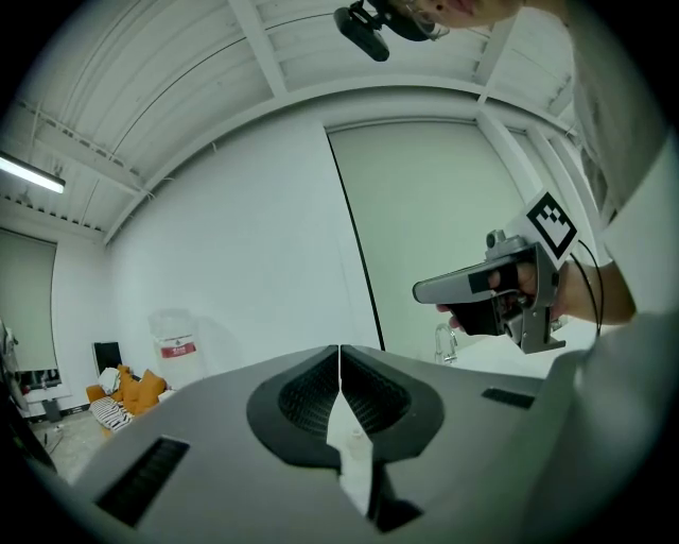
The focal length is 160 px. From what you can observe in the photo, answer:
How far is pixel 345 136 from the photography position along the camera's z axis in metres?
1.115

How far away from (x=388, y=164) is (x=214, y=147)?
155.9cm

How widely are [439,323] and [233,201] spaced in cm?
156.2

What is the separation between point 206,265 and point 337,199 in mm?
960

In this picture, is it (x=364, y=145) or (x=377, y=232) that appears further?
(x=364, y=145)

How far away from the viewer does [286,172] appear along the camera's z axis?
3.028 feet

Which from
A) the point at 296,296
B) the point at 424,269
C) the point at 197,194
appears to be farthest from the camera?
the point at 197,194

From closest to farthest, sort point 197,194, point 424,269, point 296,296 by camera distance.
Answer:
point 296,296, point 424,269, point 197,194

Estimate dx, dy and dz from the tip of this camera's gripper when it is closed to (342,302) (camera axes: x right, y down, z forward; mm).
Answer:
(6, 101, 655)

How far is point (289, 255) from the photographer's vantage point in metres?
0.835

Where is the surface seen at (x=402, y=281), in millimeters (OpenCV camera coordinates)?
(377, 63, 916)

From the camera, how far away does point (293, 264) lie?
32.47 inches

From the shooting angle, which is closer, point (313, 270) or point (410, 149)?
point (313, 270)

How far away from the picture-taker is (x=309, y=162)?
91.6 cm

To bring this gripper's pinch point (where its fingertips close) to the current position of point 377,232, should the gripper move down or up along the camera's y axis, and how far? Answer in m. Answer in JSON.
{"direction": "up", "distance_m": 0.294}

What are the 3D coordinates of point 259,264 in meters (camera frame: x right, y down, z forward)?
(-0.451, -0.036, 0.850)

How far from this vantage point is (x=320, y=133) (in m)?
0.950

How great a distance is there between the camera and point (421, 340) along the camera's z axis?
33.22 inches

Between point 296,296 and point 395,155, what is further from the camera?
point 395,155

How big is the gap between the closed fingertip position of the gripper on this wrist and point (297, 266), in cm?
74.9

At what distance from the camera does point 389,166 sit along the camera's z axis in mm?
1037

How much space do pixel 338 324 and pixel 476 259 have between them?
99.8 centimetres

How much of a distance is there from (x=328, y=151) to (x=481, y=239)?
121.3 cm

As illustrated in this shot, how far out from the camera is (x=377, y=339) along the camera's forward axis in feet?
2.361

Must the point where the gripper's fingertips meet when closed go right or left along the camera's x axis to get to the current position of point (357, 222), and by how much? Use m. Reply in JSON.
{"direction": "right", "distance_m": 0.105}

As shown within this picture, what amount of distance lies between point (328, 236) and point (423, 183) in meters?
0.824

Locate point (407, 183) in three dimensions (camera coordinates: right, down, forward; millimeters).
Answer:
(487, -619, 1006)
